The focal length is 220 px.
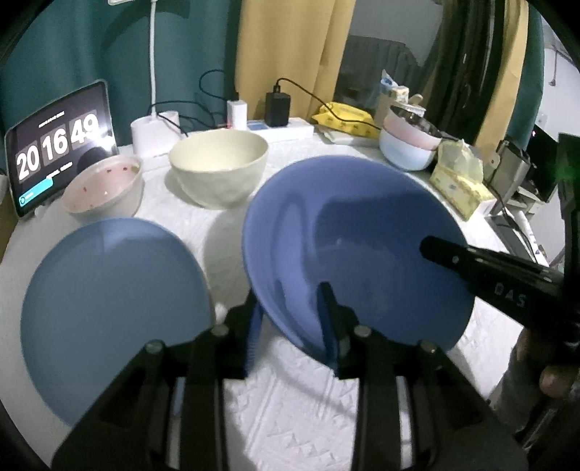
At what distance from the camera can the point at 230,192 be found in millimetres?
229

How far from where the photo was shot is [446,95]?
0.720 m

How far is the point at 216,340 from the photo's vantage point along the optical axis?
0.234 feet

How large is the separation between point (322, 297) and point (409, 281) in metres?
0.109

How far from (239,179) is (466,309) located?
0.227 meters

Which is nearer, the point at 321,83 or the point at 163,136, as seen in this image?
the point at 163,136

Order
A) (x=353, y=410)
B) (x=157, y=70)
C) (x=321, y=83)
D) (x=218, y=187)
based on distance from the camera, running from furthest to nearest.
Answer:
(x=321, y=83) > (x=157, y=70) > (x=218, y=187) > (x=353, y=410)

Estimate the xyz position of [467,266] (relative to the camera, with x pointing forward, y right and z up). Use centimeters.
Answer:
(9.9, 10.5, -1.9)

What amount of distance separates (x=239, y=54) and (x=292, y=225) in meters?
0.357

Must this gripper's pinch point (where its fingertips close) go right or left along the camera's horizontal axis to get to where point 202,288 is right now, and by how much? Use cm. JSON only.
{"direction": "left", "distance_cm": 6.4}

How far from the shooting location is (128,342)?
0.422ft

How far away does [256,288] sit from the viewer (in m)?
0.100

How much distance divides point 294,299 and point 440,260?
0.113 m

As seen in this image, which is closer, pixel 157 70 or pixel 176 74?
pixel 157 70

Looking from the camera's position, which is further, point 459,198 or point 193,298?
point 459,198

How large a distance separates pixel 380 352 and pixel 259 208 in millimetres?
107

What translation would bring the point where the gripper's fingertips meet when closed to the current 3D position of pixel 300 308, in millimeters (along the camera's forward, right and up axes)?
(25, 9, -19)

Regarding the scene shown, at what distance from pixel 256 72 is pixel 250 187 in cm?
27.2

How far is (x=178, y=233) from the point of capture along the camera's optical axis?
0.223 m

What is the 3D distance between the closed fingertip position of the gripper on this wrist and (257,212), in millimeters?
52

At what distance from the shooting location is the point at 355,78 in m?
0.651

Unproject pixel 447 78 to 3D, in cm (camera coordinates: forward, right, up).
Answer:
(67.6, 78.1, 76.6)

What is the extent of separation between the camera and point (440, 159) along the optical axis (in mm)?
312

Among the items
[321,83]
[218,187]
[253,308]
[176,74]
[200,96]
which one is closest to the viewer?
[253,308]

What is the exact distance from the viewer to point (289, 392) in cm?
13.2

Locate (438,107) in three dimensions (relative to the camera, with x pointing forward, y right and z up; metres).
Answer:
(0.805, 0.762, 0.647)

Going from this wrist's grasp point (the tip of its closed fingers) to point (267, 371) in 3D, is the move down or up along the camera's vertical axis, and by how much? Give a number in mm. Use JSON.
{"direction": "down", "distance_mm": 67}
